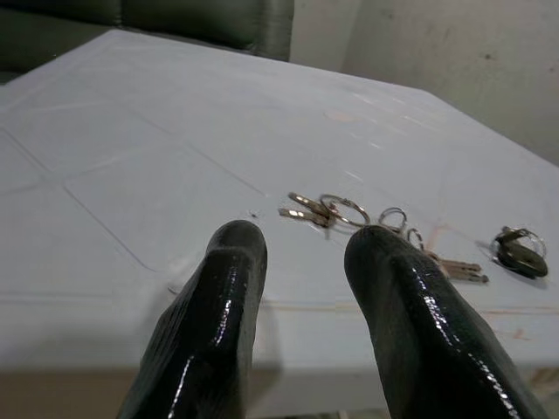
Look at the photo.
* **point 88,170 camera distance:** 24.2 centimeters
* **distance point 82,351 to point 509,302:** 24.4 centimeters
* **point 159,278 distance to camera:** 17.4 centimeters
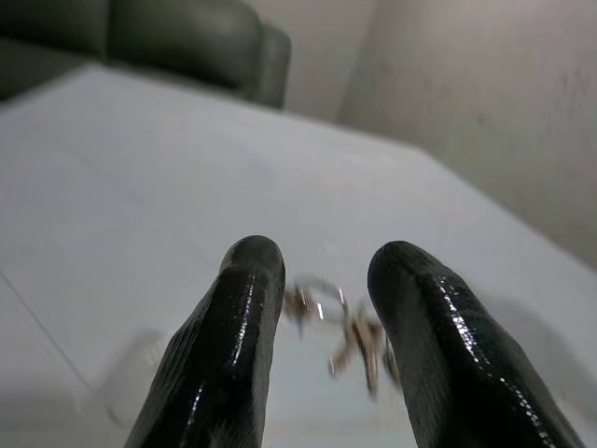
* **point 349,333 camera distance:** 24.2 centimeters
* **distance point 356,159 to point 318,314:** 50.1 centimeters
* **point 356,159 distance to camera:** 71.1 centimeters
